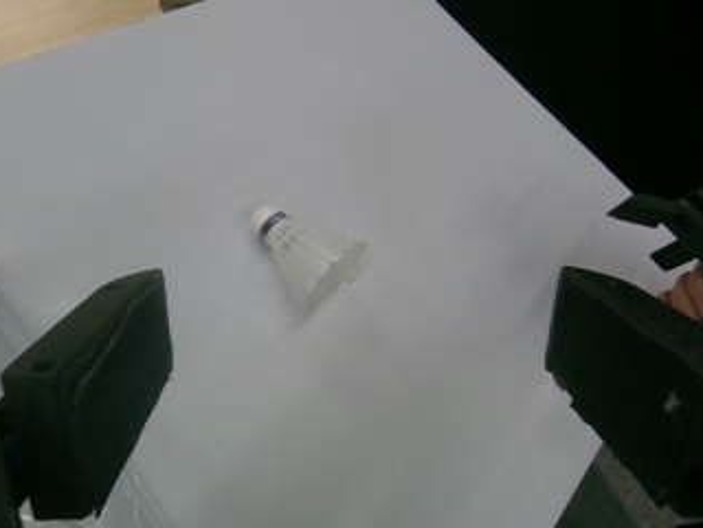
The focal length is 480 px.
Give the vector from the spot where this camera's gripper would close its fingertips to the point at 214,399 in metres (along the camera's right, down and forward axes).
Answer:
(-0.085, 0.076, 0.174)

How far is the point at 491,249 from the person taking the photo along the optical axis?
1.375ft

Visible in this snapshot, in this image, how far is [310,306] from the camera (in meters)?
0.34

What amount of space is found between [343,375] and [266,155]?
179mm

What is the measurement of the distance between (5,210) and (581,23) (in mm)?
669

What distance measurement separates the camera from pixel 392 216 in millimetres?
395

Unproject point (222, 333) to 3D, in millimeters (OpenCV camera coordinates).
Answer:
(-84, 45, 305)

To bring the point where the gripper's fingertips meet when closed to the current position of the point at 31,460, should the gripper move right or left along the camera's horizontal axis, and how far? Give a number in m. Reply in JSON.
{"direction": "left", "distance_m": 0.044}

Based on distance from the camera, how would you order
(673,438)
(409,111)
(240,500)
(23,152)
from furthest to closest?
(409,111) > (23,152) > (240,500) > (673,438)

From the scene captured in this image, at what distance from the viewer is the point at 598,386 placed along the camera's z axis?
0.279 ft

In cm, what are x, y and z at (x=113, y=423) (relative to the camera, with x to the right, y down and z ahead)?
(-3.7, 2.5, 7.2)

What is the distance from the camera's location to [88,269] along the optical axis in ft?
0.94

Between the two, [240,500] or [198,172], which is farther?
[198,172]

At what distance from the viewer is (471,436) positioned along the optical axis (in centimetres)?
34.4

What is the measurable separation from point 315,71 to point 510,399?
0.32 meters

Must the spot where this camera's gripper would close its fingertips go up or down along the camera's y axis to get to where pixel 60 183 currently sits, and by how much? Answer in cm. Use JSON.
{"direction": "up", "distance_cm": 6.1}

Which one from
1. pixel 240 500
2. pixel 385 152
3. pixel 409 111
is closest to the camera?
pixel 240 500

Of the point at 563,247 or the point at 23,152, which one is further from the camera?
the point at 563,247

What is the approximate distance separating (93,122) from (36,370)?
322 millimetres

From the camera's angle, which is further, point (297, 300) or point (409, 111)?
point (409, 111)

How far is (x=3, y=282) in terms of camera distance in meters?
0.27

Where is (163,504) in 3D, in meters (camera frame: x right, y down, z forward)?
(-0.104, 0.134, 0.256)

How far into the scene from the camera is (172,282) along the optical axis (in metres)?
0.30

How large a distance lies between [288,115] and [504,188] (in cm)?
20.9

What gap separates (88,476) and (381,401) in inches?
10.94

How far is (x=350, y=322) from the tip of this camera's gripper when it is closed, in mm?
232

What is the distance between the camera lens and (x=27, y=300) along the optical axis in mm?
268
